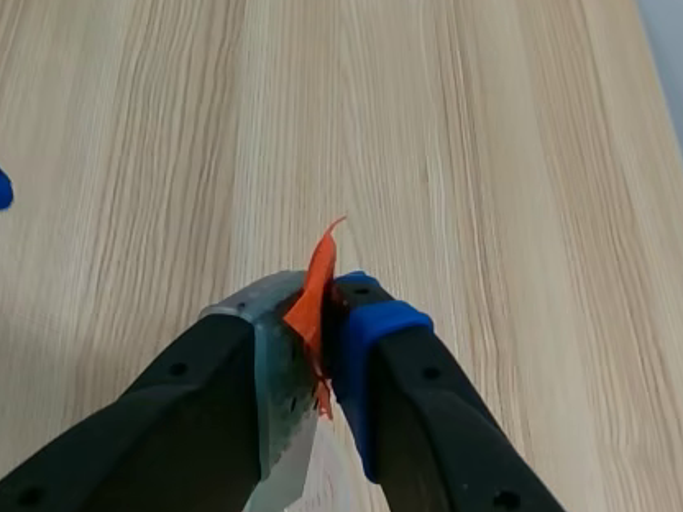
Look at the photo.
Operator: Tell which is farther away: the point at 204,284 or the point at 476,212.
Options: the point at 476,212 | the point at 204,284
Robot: the point at 476,212
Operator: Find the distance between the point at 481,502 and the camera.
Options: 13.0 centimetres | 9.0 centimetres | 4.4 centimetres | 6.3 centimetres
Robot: 6.3 centimetres
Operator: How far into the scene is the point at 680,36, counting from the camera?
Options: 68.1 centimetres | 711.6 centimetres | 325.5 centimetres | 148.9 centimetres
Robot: 68.1 centimetres
